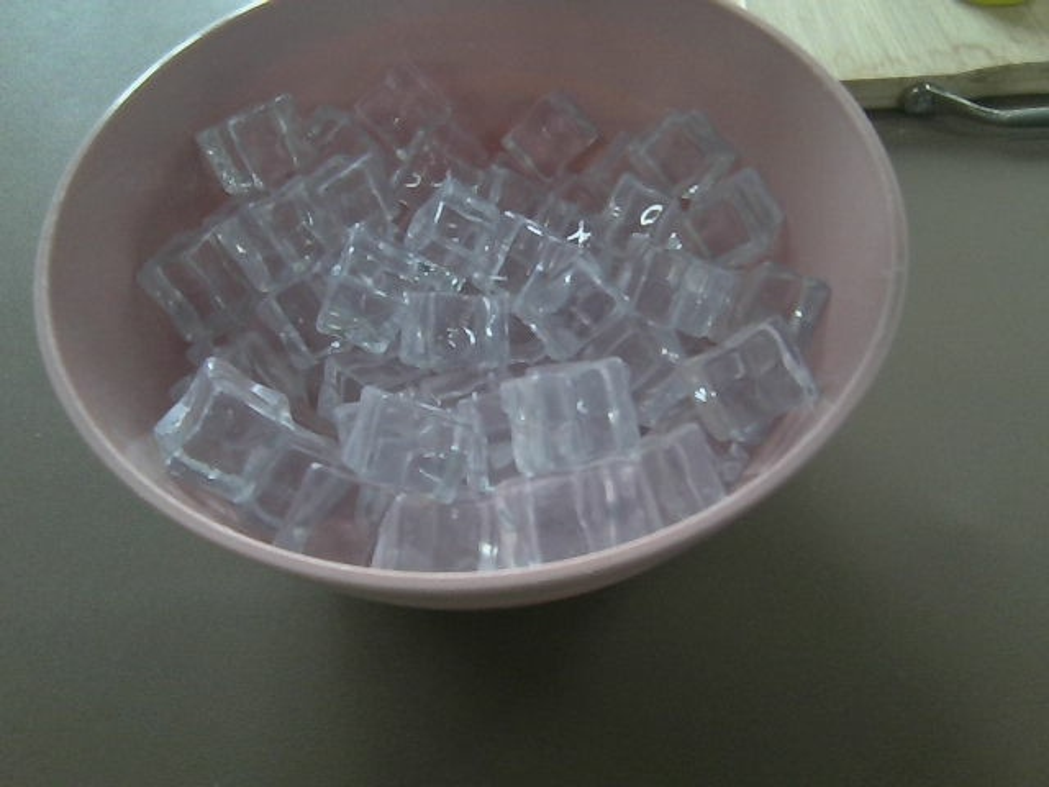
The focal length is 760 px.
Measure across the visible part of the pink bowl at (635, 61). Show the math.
Actual size ~ 18.5 cm
Opposite edges: (36, 304), (900, 304)
Size in pixels = 900 - 36 = 864 px
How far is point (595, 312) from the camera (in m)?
0.216
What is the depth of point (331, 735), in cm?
21.1
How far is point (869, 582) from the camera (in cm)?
23.1
